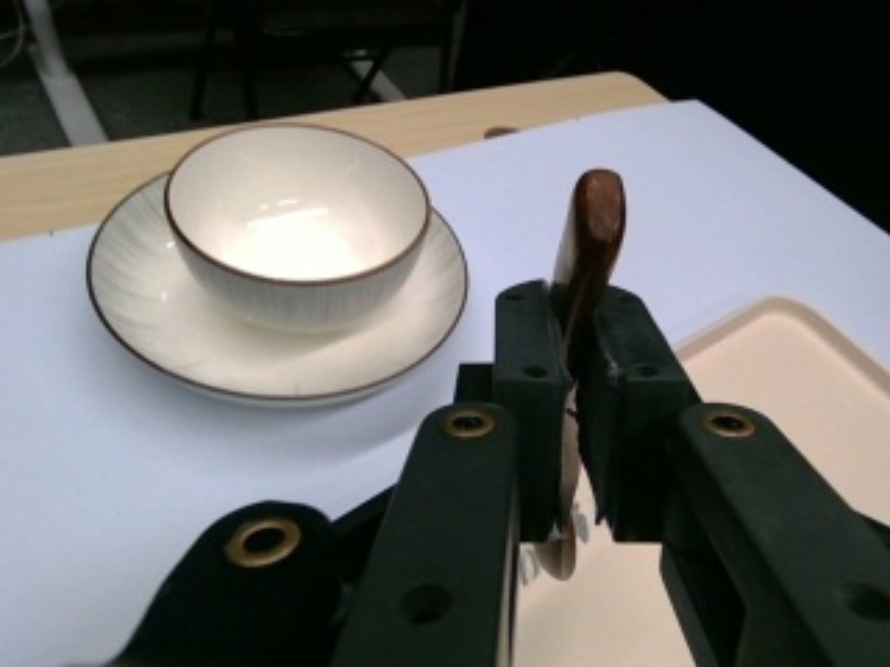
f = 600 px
[INFO] the bowl seen at (x=296, y=201) depth estimate: 0.316 m.
[INFO] required jaw opening for the bowl seen at (x=296, y=201): 0.110 m.
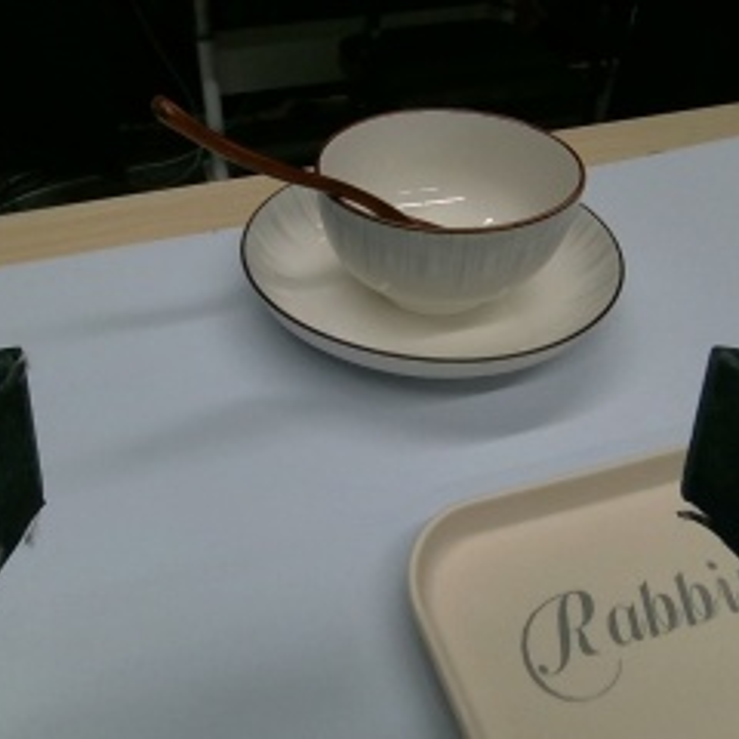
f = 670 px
[INFO] the bowl seen at (x=478, y=173) depth estimate: 0.329 m.
